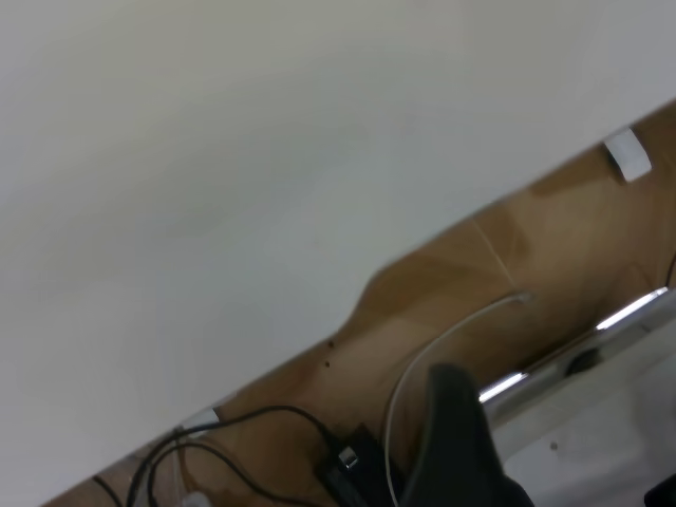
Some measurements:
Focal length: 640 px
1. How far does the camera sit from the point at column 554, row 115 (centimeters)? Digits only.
47.5
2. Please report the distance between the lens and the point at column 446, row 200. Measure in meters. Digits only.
0.462
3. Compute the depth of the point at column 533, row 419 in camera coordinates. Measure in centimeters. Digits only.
104.4
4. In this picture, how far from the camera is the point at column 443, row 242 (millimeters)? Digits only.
1307
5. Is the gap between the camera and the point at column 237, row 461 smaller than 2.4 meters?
Yes.
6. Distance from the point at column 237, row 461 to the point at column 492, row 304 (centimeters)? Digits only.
57.9
